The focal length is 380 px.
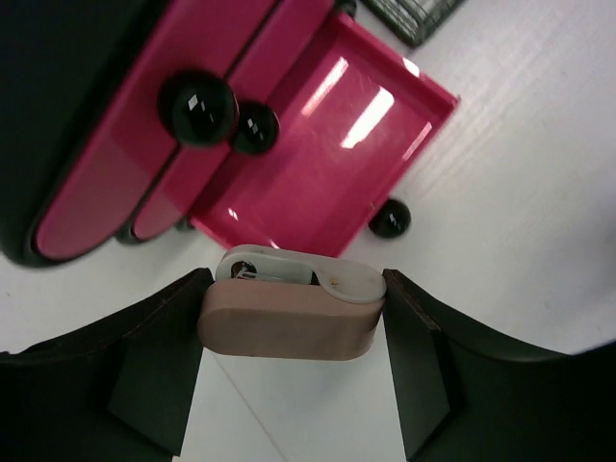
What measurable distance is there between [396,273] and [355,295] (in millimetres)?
21

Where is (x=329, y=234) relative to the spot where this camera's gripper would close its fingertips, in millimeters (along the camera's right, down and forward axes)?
(20, -18, 139)

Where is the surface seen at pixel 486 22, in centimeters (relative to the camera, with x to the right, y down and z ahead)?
(11.9, -14.5, 25.2)

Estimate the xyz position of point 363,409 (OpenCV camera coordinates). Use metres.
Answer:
(0.043, 0.142, 0.307)

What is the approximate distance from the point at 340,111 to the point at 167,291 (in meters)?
0.200

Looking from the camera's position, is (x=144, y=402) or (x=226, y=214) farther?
(x=226, y=214)

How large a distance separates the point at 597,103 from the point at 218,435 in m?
0.393

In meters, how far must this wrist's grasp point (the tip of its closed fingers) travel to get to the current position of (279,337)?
0.034

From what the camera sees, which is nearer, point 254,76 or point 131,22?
point 131,22

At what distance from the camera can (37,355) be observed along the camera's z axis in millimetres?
66

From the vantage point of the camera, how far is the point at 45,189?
0.127 meters

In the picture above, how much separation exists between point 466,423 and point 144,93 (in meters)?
0.135

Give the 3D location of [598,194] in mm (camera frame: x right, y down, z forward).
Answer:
(196, -28, 253)

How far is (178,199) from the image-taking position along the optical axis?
217 millimetres

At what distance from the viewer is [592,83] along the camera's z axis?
245 mm

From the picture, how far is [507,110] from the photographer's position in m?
0.257

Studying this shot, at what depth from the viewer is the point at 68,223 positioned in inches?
5.77

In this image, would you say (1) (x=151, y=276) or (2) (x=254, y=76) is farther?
(1) (x=151, y=276)

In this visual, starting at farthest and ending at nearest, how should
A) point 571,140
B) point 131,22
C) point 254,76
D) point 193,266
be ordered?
point 193,266 → point 571,140 → point 254,76 → point 131,22

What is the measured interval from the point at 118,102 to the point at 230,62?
0.056 metres

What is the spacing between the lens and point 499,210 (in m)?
0.267

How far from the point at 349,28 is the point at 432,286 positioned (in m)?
0.187

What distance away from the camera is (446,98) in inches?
9.03

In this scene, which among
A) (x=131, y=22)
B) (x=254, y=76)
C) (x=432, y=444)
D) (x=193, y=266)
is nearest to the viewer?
(x=432, y=444)

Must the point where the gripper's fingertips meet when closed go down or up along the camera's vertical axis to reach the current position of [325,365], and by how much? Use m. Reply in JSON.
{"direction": "down", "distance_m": 0.090}

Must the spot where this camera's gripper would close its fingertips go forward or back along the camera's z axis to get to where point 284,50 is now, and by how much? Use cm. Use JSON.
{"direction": "forward", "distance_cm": 4.6}

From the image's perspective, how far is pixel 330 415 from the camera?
0.314 m
